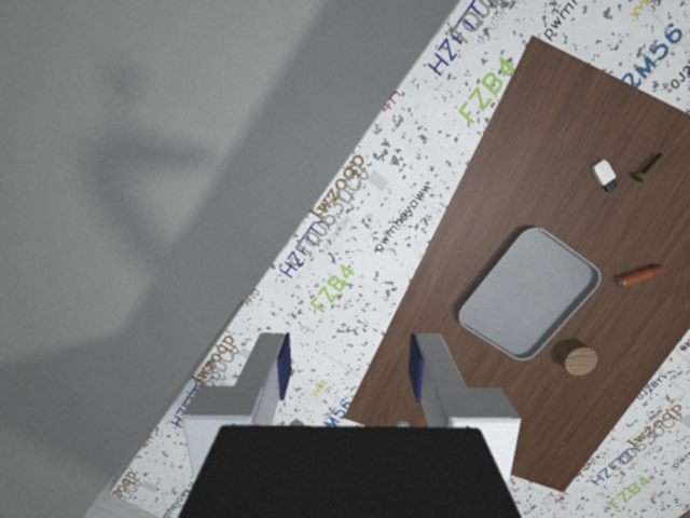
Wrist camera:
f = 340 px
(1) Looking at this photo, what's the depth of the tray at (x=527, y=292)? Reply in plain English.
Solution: 43.9 cm.
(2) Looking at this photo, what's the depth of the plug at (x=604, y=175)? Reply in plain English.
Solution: 39.3 cm.
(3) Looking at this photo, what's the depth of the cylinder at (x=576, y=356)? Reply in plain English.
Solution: 44.2 cm.
